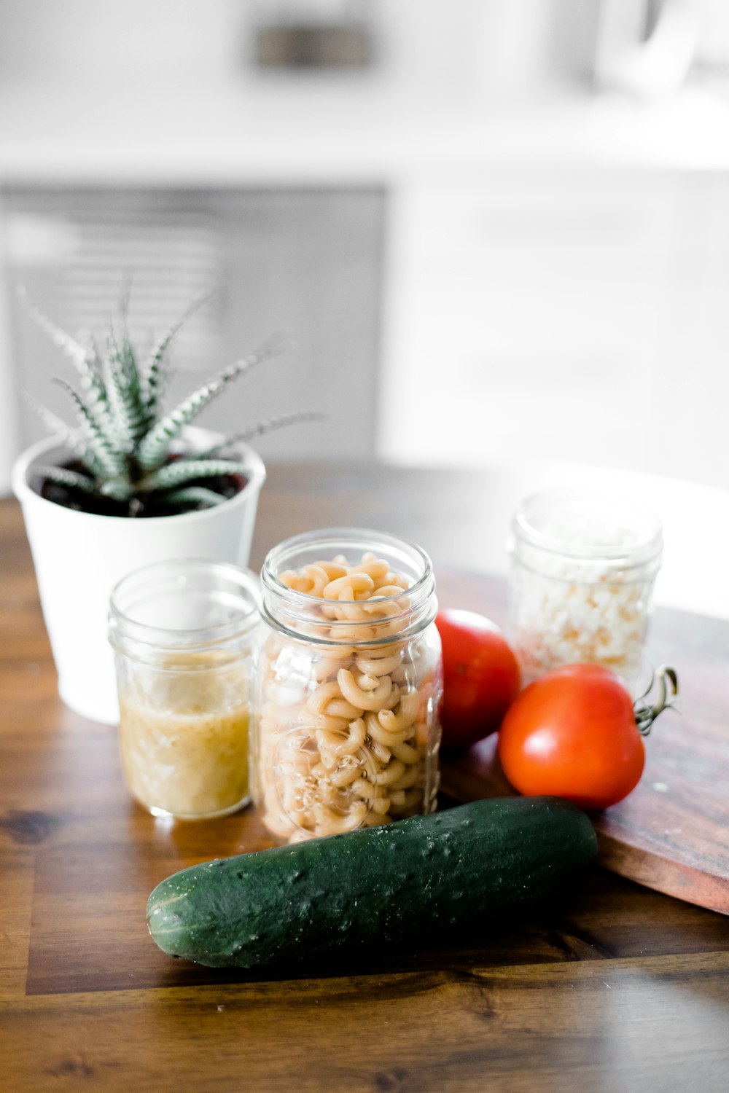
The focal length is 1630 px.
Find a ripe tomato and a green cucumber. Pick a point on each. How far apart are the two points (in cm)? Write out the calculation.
Ripe tomato: at (573, 738), depth ≈ 69.8 cm
Green cucumber: at (369, 882), depth ≈ 64.1 cm
Difference in the image plane ≈ 10.1 cm
Depth difference = 69.8 - 64.1 = 5.7 cm
Straight-line distance = sqrt(difference in the image plane^2 + depth difference^2) = sqrt(10.1^2 + 5.7^2) = 11.6 cm
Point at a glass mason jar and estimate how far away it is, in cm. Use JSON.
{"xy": [345, 686], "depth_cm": 66.5}
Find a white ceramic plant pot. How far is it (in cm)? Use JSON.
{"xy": [109, 557], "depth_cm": 76.6}
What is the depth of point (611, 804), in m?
0.716
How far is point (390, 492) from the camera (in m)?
1.038
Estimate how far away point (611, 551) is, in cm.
76.6
